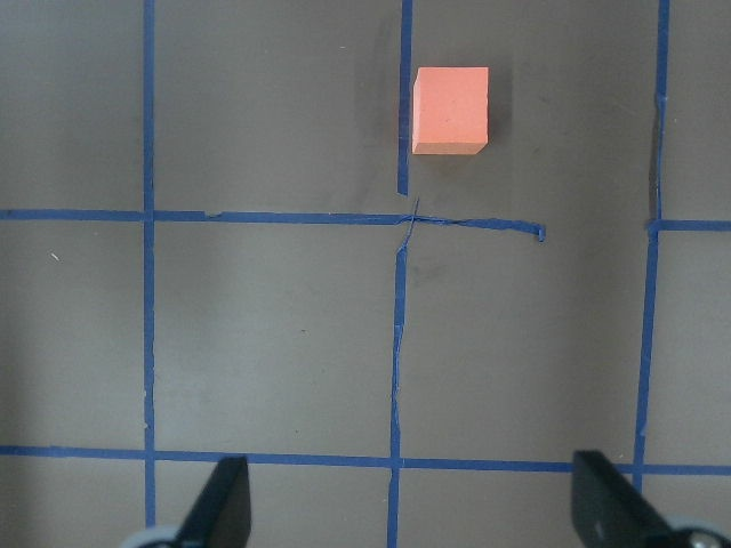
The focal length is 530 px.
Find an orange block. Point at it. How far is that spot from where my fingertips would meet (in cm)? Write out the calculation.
Where the fingertips would meet: at (407, 466), depth ≈ 16.0 cm
Orange block: at (450, 94), depth ≈ 43.0 cm
Ahead = object depth - fingertip depth = 43.0 - 16.0 = 27.0 cm
Right of the fingertips ≈ 5.5 cm
Down from the fingertips ≈ -20.5 cm
Distance = √(ahead² + right² + down²) = √(27.0² + 5.5² + (-20.5)²) = 34.3 cm
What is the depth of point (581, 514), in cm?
13.9
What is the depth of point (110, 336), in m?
0.51
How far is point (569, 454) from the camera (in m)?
0.51
